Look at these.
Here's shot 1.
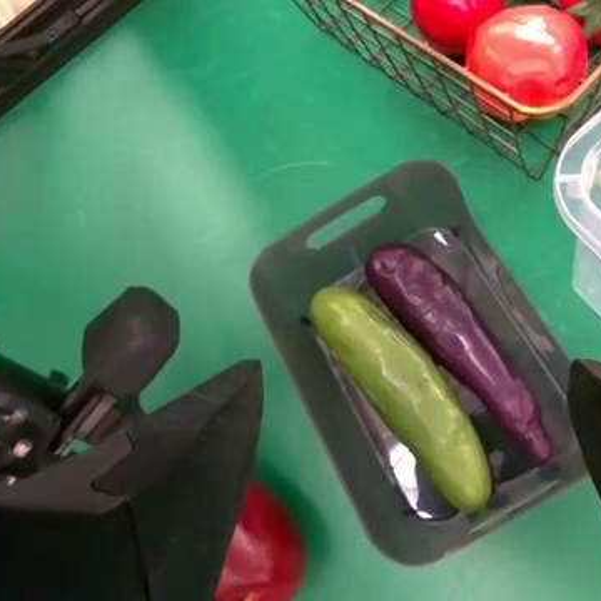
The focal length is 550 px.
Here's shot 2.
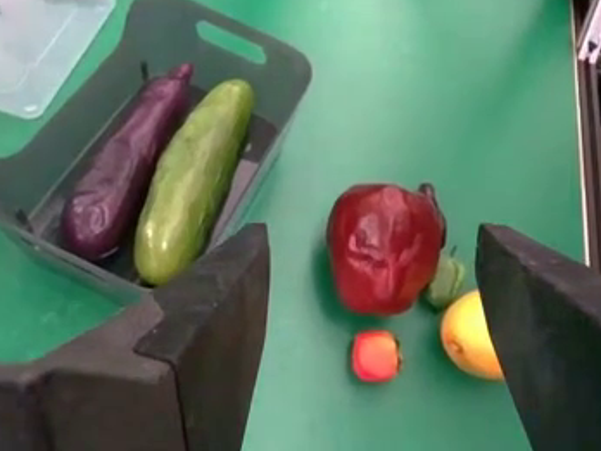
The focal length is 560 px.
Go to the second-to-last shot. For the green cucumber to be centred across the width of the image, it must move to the left.
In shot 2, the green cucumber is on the left.
